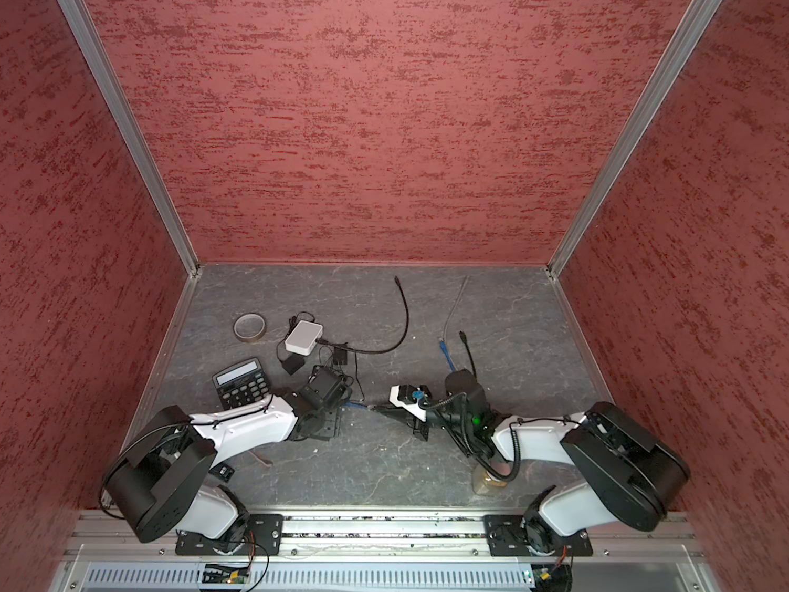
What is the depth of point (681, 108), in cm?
80.4
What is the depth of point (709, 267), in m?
0.73
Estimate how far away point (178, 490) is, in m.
0.43
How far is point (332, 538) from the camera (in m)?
0.76
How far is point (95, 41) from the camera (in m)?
0.77
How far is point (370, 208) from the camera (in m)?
1.10
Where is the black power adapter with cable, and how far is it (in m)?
(292, 364), 0.990 m
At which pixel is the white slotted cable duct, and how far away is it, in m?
(266, 578), 0.712 m
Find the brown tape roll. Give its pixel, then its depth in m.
(249, 326), 1.084 m
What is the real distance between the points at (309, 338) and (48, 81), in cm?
73.8
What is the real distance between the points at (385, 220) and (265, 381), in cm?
56.8
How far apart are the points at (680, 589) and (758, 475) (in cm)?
27.0
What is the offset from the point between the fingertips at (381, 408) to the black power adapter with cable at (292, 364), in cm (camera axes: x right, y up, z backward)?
-22.1, 7.1, -15.5
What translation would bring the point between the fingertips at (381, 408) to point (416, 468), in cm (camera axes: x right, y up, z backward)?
7.7, -13.4, -0.5
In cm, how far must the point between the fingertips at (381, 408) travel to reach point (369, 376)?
15.4
